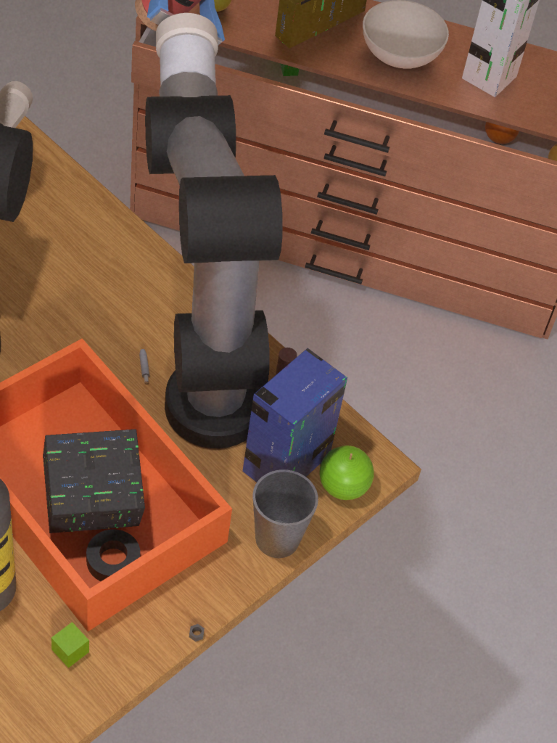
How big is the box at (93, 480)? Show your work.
Real span ≈ 11.3 cm
Edge pixels: (89, 432), (97, 529)
Span in the image = √((97 - 89)² + (529 - 432)²) = 97 px
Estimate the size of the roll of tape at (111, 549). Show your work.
Real span ≈ 6.2 cm
Edge pixels: (87, 565), (132, 537)
Span in the image = √((132 - 87)² + (565 - 537)²) = 53 px
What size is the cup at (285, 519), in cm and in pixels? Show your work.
Real span ≈ 10.6 cm
Edge pixels: (285, 470), (285, 556)
Span in the image = 556 - 470 = 86 px
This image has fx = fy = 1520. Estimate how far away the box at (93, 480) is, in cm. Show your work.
Distance = focal length · real span / span in the image = 1520 · 11.3 / 97 = 177.1 cm
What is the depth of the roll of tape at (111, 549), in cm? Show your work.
Distance = focal length · real span / span in the image = 1520 · 6.2 / 53 = 177.8 cm
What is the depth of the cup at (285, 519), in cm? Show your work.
Distance = focal length · real span / span in the image = 1520 · 10.6 / 86 = 187.3 cm
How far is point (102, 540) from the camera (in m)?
1.757
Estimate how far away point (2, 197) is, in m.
1.682
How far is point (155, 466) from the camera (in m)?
1.843
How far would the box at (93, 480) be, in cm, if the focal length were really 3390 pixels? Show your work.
Distance = focal length · real span / span in the image = 3390 · 11.3 / 97 = 394.9 cm
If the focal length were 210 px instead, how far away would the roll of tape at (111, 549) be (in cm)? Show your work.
Distance = focal length · real span / span in the image = 210 · 6.2 / 53 = 24.6 cm
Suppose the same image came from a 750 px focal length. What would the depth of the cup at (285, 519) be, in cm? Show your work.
Distance = focal length · real span / span in the image = 750 · 10.6 / 86 = 92.4 cm
